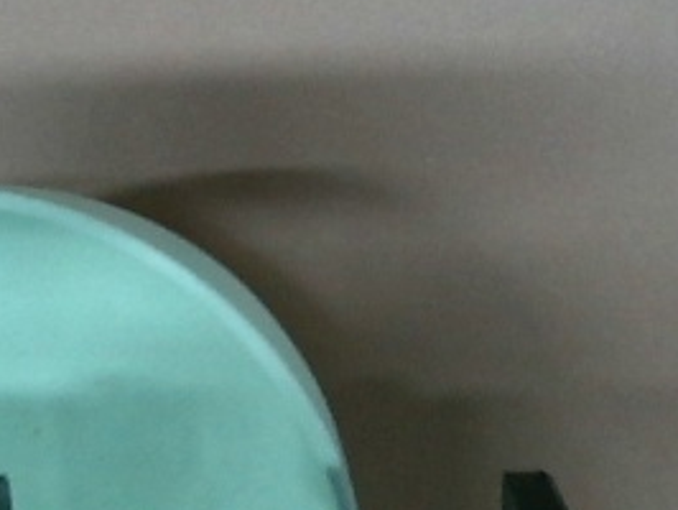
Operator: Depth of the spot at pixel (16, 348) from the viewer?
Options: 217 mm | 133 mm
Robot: 217 mm
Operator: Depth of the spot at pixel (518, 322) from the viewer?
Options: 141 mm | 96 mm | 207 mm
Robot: 207 mm
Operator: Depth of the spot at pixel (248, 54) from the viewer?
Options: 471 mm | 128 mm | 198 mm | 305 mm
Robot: 198 mm
